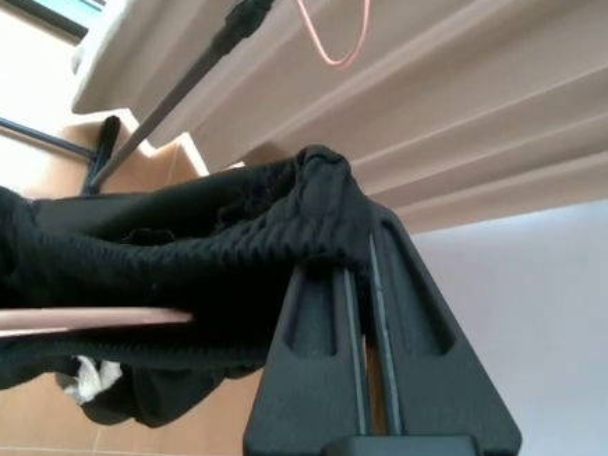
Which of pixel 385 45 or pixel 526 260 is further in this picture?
pixel 526 260

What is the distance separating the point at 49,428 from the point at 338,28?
3.324 feet

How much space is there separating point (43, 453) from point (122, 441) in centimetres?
16.3

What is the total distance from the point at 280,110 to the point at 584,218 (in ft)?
2.504

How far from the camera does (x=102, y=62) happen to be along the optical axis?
2.771 feet

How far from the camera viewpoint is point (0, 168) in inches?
39.60

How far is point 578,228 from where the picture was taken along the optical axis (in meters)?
1.061

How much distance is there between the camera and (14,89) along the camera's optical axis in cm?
105.9

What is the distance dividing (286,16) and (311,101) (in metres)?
0.201

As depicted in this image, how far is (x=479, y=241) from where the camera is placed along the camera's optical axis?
4.208 ft

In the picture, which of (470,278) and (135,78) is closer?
(135,78)

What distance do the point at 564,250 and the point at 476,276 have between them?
0.254m

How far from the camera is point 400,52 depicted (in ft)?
2.304

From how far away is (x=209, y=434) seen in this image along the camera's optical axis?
1211 mm

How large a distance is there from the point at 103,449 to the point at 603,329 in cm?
117.7

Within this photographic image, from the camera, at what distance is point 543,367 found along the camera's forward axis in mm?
1069

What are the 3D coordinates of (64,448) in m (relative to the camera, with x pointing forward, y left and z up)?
(0.997, 0.530, -0.490)

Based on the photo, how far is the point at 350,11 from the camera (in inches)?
26.32

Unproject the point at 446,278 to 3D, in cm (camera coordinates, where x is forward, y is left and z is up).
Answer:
(134.5, -43.6, -15.2)

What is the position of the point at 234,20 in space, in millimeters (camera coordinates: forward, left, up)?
(465, 70, 213)
